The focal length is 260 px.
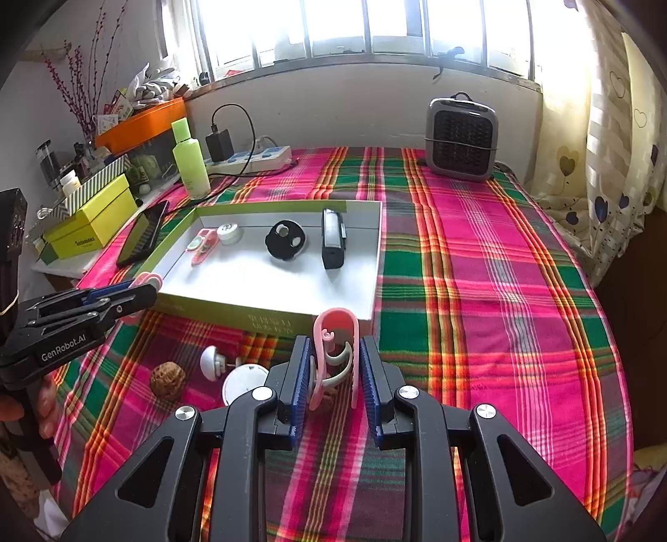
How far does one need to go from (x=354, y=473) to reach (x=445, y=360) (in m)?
0.098

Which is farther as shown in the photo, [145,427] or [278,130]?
[278,130]

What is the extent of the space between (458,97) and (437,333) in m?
0.565

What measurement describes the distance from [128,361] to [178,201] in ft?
1.118

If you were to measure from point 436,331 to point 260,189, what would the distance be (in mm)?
328

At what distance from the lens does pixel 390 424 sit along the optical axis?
0.068m

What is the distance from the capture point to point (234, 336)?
0.197m

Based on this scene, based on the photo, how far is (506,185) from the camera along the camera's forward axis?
35.0 cm

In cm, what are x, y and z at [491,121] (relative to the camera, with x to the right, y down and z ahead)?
(23.8, -23.4, 27.1)

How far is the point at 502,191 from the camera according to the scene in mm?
336

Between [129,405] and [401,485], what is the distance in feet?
0.726

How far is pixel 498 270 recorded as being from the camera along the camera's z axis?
0.713 feet

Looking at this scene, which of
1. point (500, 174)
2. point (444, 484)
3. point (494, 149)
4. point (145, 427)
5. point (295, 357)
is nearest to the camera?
point (444, 484)

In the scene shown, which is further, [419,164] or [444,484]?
[419,164]

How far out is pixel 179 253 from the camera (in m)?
0.279

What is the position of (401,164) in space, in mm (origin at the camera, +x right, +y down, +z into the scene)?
(125, -205, 414)

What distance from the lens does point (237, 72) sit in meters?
0.493

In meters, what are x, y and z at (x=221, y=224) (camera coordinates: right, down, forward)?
(-0.144, -0.072, 0.311)

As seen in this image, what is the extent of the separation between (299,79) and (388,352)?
618 mm

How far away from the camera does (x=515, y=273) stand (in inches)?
8.33

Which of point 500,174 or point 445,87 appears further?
point 445,87

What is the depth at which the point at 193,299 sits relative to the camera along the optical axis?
182 mm

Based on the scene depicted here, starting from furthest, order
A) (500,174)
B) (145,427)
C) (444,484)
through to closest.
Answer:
(500,174) → (145,427) → (444,484)
